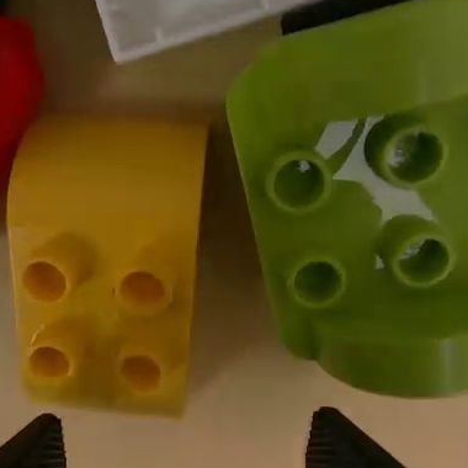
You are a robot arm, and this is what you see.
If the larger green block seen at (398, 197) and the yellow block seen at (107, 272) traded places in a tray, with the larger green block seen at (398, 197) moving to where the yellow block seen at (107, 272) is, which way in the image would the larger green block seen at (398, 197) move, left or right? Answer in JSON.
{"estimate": "left"}
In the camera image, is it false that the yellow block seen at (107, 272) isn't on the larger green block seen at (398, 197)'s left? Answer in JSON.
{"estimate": "yes"}
